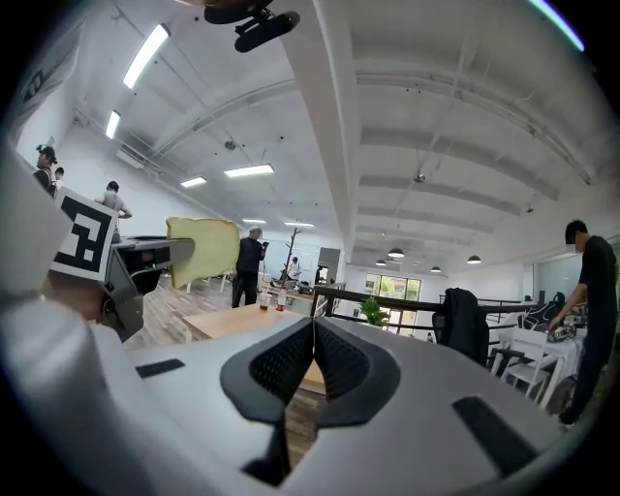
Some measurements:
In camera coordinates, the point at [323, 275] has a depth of 634.2 cm.
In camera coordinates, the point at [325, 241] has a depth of 657.9 cm.
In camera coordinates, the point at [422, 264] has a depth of 649.1 cm.
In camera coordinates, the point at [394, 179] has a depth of 326.4 cm.
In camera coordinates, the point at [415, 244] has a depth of 629.5 cm.
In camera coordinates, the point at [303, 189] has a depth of 452.8 cm.
